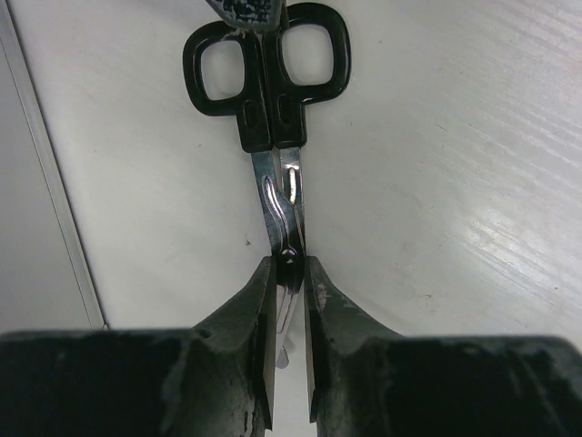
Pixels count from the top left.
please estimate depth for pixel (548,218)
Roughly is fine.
12 cm
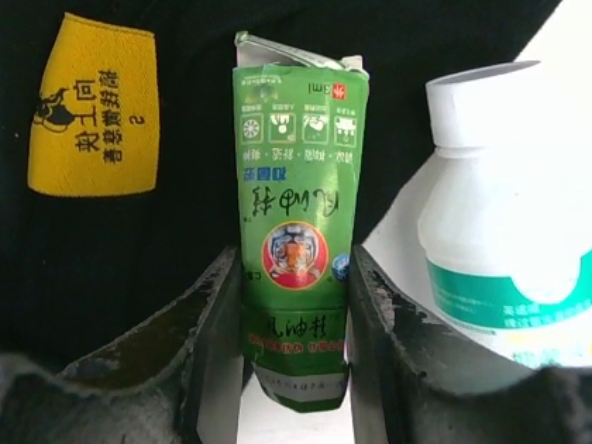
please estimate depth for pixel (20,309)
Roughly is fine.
15 cm
